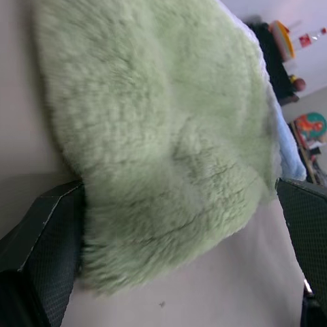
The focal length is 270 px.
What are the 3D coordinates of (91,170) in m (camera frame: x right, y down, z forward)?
(-0.022, 0.002, 0.082)

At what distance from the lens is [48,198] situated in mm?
72

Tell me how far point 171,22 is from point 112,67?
0.040 m

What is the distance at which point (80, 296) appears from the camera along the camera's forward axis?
78mm

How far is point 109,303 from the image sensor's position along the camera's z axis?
0.271 feet

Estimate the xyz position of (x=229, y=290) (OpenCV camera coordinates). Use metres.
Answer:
(0.042, 0.080, 0.169)

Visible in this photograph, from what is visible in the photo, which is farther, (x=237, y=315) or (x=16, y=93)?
(x=237, y=315)

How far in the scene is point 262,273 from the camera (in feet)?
0.763

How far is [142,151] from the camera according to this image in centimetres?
8.7

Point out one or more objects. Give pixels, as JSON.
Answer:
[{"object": "towel", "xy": [161, 149]}]

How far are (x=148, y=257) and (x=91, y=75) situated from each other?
6.0cm

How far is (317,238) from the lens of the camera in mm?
74

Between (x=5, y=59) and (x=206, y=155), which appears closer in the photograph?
(x=5, y=59)

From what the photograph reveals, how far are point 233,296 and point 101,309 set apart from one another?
12.0 cm

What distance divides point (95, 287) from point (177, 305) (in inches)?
1.86

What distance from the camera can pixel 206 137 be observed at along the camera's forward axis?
125 mm

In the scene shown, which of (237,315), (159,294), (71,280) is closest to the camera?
(71,280)

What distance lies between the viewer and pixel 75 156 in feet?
0.271
